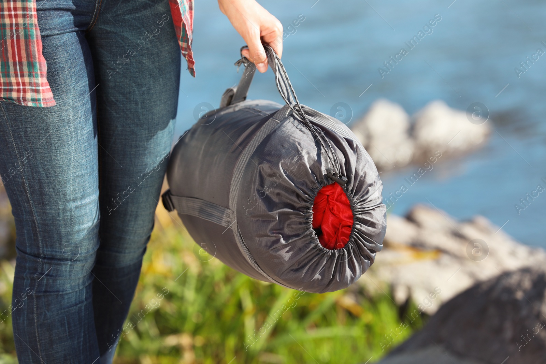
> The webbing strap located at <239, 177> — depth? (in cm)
About 99.5 centimeters
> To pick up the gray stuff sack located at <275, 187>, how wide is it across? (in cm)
About 24.9 centimeters
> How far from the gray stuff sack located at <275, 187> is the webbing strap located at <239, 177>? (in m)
About 0.066 meters
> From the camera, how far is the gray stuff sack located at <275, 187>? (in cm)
About 95.5 centimeters
